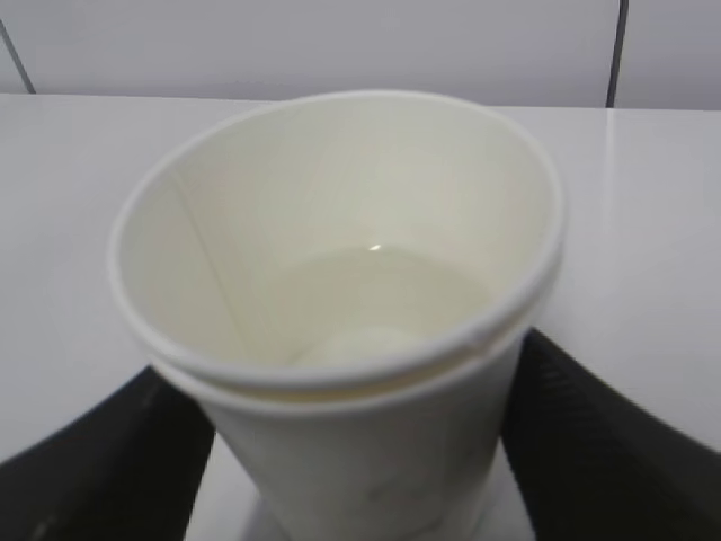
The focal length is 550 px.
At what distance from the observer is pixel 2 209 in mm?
286

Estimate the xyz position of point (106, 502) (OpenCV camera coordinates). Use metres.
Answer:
(-0.033, 0.032, 0.071)

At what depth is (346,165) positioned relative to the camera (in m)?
0.12

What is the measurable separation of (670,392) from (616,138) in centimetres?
14.0

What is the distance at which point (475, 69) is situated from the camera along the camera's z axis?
0.992 ft

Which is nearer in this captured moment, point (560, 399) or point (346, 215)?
point (560, 399)

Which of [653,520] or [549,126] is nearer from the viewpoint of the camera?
[653,520]

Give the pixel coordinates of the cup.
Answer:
(337, 282)

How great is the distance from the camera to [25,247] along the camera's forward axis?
25.5cm

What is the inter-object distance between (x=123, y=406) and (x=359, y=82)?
277mm

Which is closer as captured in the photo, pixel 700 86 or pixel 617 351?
pixel 617 351

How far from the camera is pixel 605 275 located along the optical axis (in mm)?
189

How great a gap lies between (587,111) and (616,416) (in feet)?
0.75

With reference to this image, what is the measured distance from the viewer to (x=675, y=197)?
21.5cm

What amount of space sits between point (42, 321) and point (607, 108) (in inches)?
10.62

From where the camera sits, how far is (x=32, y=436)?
0.17m

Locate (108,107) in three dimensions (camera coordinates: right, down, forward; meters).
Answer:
(-0.171, -0.096, 0.375)

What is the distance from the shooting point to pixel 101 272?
0.758ft
